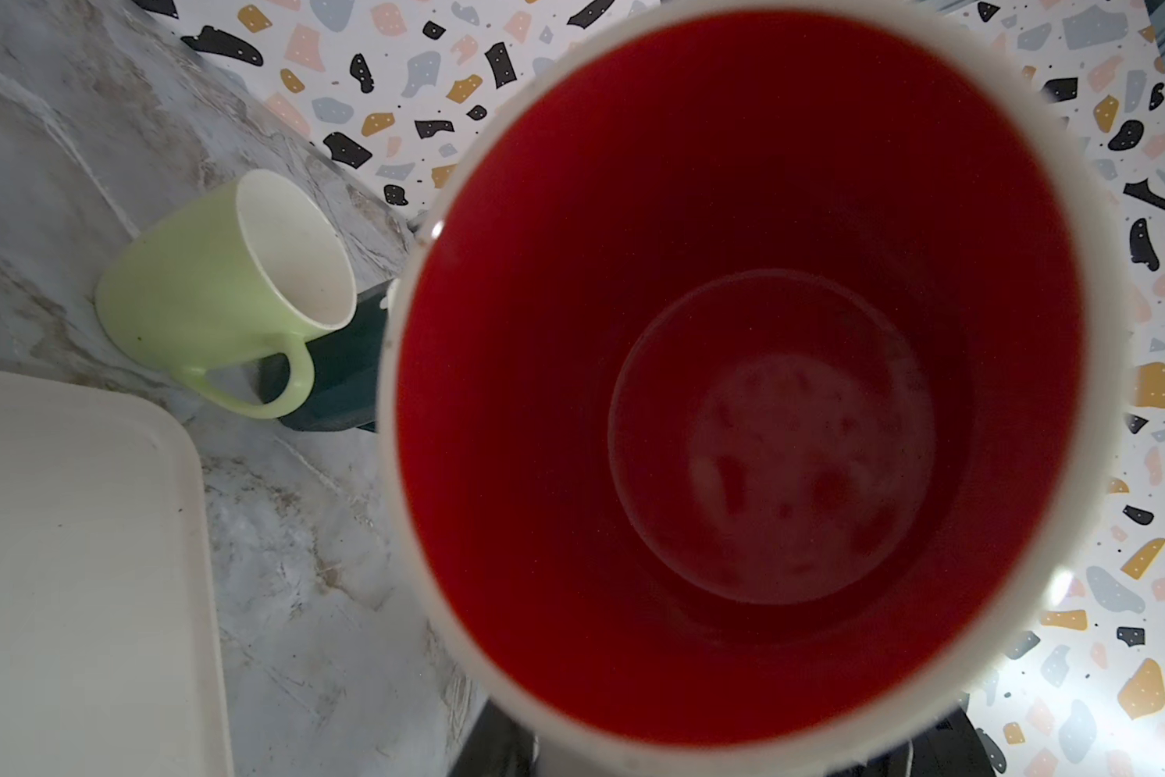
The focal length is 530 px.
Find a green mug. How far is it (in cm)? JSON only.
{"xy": [232, 284], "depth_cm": 24.8}
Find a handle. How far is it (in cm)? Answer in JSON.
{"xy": [300, 362], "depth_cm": 26.9}
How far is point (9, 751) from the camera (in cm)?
19.0
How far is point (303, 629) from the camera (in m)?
0.332
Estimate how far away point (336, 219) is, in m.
0.512
